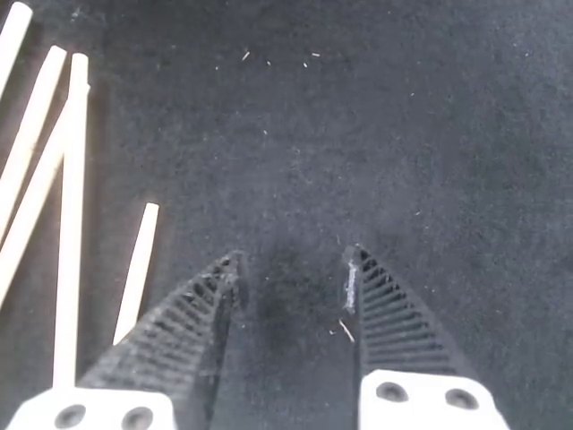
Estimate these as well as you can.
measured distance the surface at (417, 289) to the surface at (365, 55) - 90 mm
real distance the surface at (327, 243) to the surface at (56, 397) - 93 mm
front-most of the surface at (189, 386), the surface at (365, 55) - the surface at (189, 386)
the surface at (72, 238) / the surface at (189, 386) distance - 80 mm
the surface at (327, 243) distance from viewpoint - 145 mm
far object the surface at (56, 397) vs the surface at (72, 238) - the surface at (72, 238)
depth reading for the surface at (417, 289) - 147 mm
